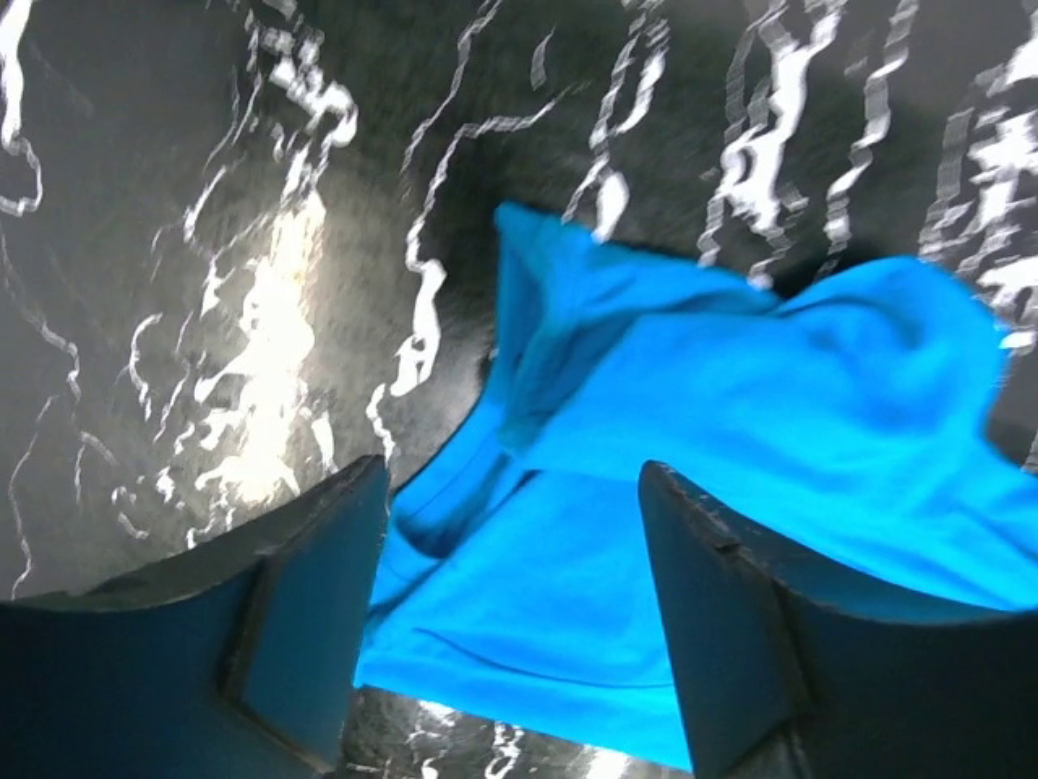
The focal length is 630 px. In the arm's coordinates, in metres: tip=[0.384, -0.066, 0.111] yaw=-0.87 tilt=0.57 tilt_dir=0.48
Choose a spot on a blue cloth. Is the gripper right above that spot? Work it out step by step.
Blue cloth: at (827, 409)
Spot straight below the gripper: (480, 362)
Offset right in the picture ≈ 0.132 m
Offset up in the picture ≈ -0.014 m
Picture right, in the arm's axes = (cos(yaw), sin(yaw)) = (cos(-0.87), sin(-0.87)) = (0.645, -0.764)
Picture up, in the arm's axes = (-sin(yaw), cos(yaw)) = (0.764, 0.645)
Move = offset right × picture right + offset up × picture up = 0.132 × (0.645, -0.764) + (-0.014) × (0.764, 0.645) = (0.074, -0.110) m
Goal = tip + move = (0.384, -0.066) + (0.074, -0.110) = (0.458, -0.176) m
Distance to move = √(0.074² + (-0.110)²) = 0.133 m
Lined up (within 0.02 m)? 0.133 ≥ 0.02, so no
